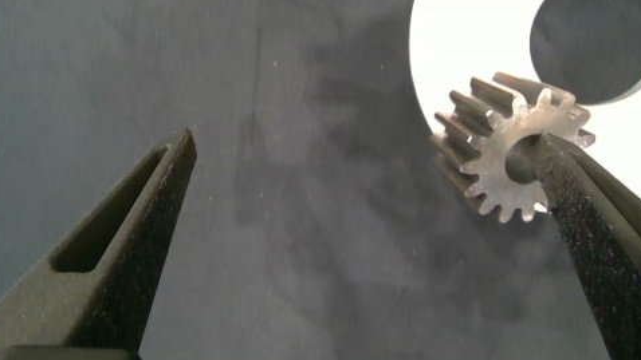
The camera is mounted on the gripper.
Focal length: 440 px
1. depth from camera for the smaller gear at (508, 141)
approximately 122mm
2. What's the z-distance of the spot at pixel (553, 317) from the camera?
approximately 197mm
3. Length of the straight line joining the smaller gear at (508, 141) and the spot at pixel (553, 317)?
approximately 117mm
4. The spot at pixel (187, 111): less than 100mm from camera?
no
